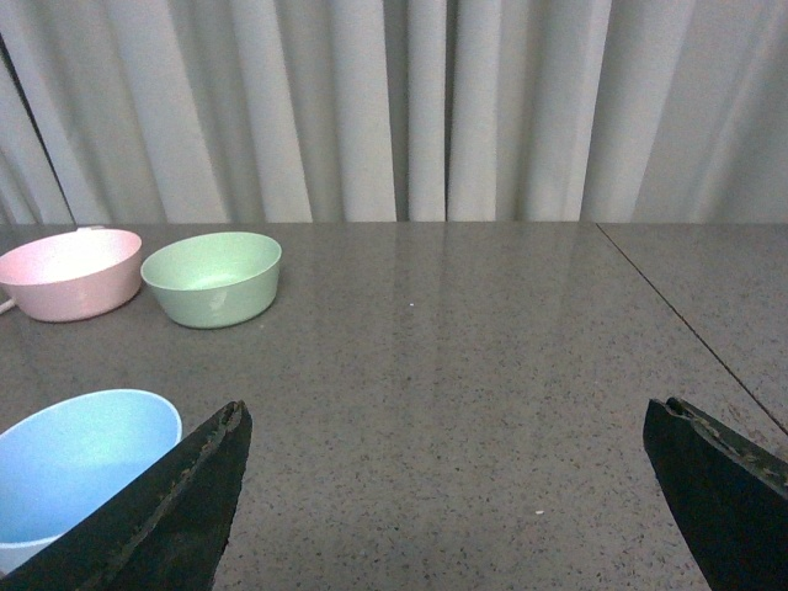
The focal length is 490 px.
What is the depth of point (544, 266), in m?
0.515
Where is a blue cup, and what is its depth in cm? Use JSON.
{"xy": [72, 454], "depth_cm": 22.1}
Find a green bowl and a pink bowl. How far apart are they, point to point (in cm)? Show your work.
Green bowl: at (206, 292), depth ≈ 38.1 cm
Pink bowl: at (37, 270), depth ≈ 46.2 cm
Gap across the image ≈ 19.4 cm
Depth gap = 46.2 − 38.1 = 8.1 cm
Total distance = √(gap across the image² + depth gap²) = √(19.4² + 8.1²) = 21.0 cm
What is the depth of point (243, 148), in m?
0.611
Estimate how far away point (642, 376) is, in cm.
35.5
